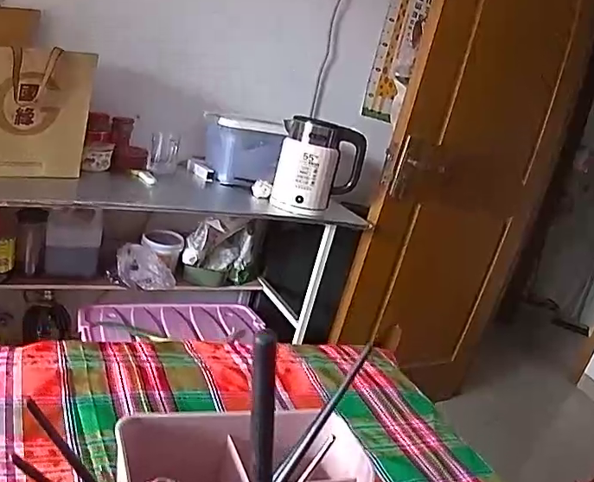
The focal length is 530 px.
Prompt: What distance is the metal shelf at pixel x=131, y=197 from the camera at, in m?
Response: The camera is 1.183 m from the metal shelf at pixel x=131, y=197.

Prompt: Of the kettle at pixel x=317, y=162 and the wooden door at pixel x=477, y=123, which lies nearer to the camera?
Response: The kettle is closer to the camera.

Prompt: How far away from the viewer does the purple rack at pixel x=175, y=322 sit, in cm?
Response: The purple rack at pixel x=175, y=322 sits about 146.2 cm away.

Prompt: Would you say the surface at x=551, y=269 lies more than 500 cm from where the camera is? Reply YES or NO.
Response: NO

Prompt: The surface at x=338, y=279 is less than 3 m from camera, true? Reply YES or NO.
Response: YES

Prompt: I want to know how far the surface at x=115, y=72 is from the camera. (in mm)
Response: Its depth is about 1433 mm.

